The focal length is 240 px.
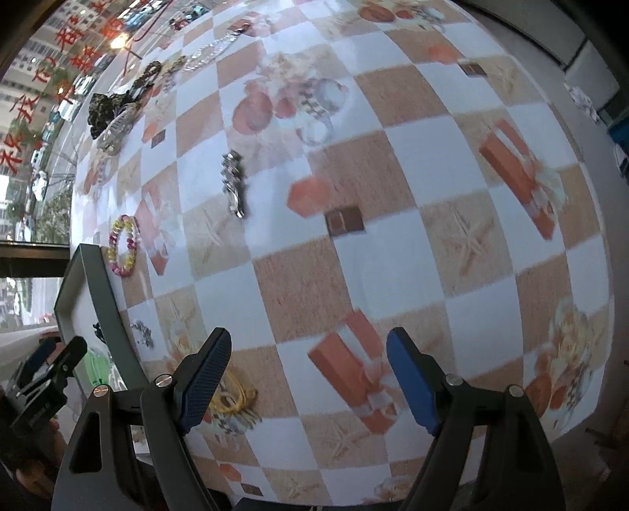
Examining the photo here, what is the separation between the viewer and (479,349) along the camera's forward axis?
0.137 m

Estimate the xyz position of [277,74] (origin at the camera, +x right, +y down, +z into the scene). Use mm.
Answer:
(-30, -191, 181)

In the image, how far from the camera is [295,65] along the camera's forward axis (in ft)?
0.579

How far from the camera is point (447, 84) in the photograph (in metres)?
0.138

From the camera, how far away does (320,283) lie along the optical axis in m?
0.170

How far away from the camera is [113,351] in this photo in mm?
199

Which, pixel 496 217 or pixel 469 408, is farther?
pixel 496 217

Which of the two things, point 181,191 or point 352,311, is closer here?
point 352,311

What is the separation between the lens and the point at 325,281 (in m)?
0.169

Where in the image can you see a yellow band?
[239,396]

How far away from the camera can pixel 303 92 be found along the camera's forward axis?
17.4 cm

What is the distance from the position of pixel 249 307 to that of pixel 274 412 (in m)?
0.094

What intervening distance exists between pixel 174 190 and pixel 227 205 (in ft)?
0.246

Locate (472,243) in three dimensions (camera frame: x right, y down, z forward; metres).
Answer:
(0.115, -0.018, 0.141)

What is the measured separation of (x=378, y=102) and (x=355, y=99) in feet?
0.063

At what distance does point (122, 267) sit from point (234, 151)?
0.196 meters

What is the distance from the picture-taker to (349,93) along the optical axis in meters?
0.163

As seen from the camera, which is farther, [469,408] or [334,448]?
[334,448]
